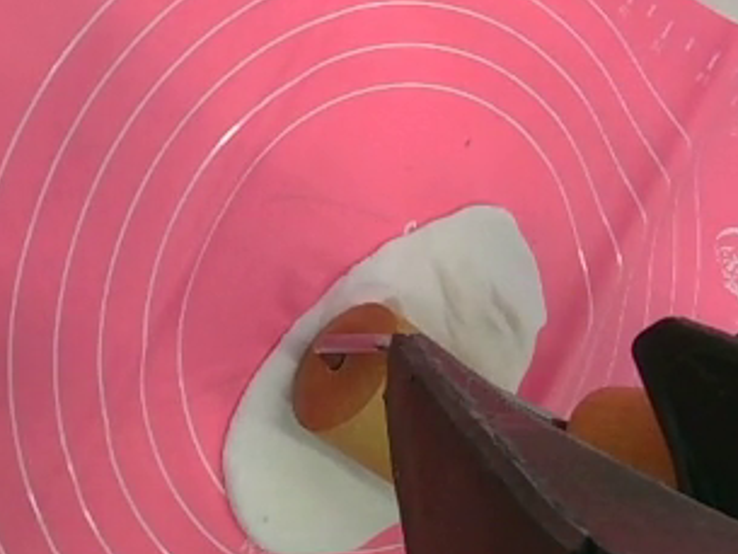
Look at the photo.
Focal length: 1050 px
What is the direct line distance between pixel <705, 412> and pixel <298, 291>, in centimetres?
11.9

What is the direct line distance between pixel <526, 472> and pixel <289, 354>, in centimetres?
21.4

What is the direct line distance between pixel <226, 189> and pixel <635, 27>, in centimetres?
15.6

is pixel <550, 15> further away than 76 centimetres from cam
No.

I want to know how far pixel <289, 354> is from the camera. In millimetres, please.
305

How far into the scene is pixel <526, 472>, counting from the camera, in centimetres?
9.5

